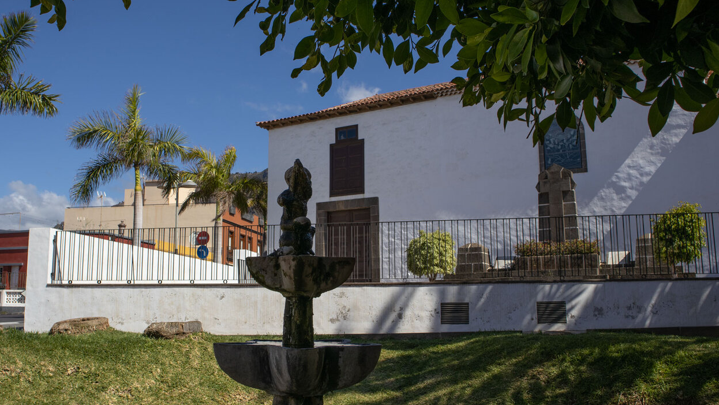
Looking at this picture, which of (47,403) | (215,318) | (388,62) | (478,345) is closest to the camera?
(388,62)

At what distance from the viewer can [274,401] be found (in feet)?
16.3

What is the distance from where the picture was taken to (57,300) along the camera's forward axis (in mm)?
12236

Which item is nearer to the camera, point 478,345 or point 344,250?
point 478,345

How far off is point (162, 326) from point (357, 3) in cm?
907

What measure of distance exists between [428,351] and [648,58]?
7251 mm

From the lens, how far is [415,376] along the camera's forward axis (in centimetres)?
872

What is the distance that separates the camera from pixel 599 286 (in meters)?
10.4

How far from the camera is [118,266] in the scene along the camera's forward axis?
41.9ft

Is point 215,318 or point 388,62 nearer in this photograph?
point 388,62

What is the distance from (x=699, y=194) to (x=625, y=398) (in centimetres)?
956

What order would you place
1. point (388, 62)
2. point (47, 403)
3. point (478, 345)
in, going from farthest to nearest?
point (478, 345) → point (47, 403) → point (388, 62)

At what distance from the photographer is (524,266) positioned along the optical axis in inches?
470

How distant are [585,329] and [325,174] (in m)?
10.5

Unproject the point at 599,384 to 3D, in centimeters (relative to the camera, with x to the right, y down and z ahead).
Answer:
(297, 224, 716)

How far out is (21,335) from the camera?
9.80 meters

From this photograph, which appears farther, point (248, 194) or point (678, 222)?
point (248, 194)

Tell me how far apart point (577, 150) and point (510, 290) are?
6.59 meters

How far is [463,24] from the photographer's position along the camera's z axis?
2902 millimetres

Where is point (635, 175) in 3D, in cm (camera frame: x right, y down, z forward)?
(716, -69, 1495)

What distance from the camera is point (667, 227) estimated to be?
36.5ft

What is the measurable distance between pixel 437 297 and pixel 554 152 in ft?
23.2

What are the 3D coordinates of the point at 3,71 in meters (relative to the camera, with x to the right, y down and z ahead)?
(-8.21, -3.02, 13.27)
